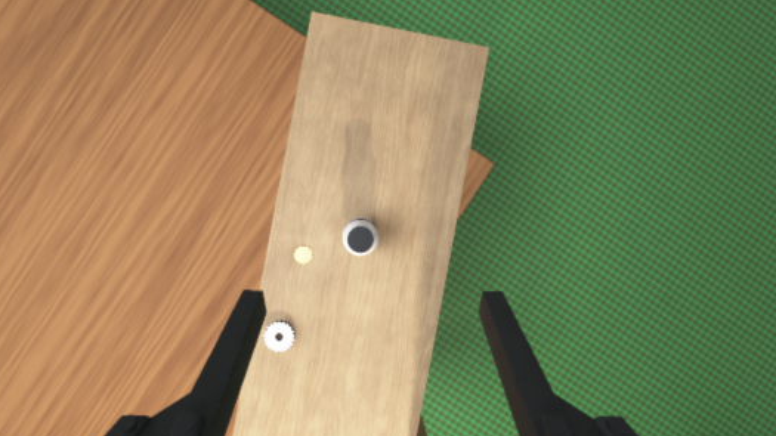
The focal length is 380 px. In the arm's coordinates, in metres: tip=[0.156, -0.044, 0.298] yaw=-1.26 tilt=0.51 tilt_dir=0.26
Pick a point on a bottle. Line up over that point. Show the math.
Bottle: pixel (359, 237)
Going straight down, the gripper lands at: (366, 238)
Gap right in the image ≈ -0.007 m
Gap up in the image ≈ 0.002 m
Image right, in the arm's axes = (cos(yaw), sin(yaw)) = (cos(-1.26), sin(-1.26)) = (0.306, -0.952)
Image up, in the arm's axes = (-sin(yaw), cos(yaw)) = (0.952, 0.306)
Move = gap right * image right + gap up * image up = -0.007 * (0.306, -0.952) + 0.002 * (0.952, 0.306) = (0.000, 0.007) m
New position = tip + move = (0.156, -0.044) + (0.000, 0.007) = (0.156, -0.037) m
Distance to move = sqrt(0.000^2 + 0.007^2) = 0.007 m
Lined up before the move (within 0.02 m)? 0.007 < 0.02, so yes
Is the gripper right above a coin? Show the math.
Coin: pixel (303, 254)
Going straight down, the gripper lands at: (366, 238)
Gap right in the image ≈ -0.083 m
Gap up in the image ≈ -0.029 m
Image right, in the arm's axes = (cos(yaw), sin(yaw)) = (cos(-1.26), sin(-1.26)) = (0.306, -0.952)
Image up, in the arm's axes = (-sin(yaw), cos(yaw)) = (0.952, 0.306)
Move = gap right * image right + gap up * image up = -0.083 * (0.306, -0.952) + (-0.029) * (0.952, 0.306) = (-0.053, 0.070) m
New position = tip + move = (0.156, -0.044) + (-0.053, 0.070) = (0.103, 0.026) m
Distance to move = sqrt((-0.053)^2 + 0.070^2) = 0.088 m
Lined up (within 0.02 m)? 0.088 >= 0.02, so no
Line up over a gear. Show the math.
Gear: pixel (280, 328)
Going straight down, the gripper lands at: (366, 238)
Gap right in the image ≈ -0.112 m
Gap up in the image ≈ -0.125 m
Image right, in the arm's axes = (cos(yaw), sin(yaw)) = (cos(-1.26), sin(-1.26)) = (0.306, -0.952)
Image up, in the arm's axes = (-sin(yaw), cos(yaw)) = (0.952, 0.306)
Move = gap right * image right + gap up * image up = -0.112 * (0.306, -0.952) + (-0.125) * (0.952, 0.306) = (-0.153, 0.068) m
New position = tip + move = (0.156, -0.044) + (-0.153, 0.068) = (0.003, 0.024) m
Distance to move = sqrt((-0.153)^2 + 0.068^2) = 0.167 m
Lined up before the move (within 0.02 m)? 0.167 >= 0.02, so no
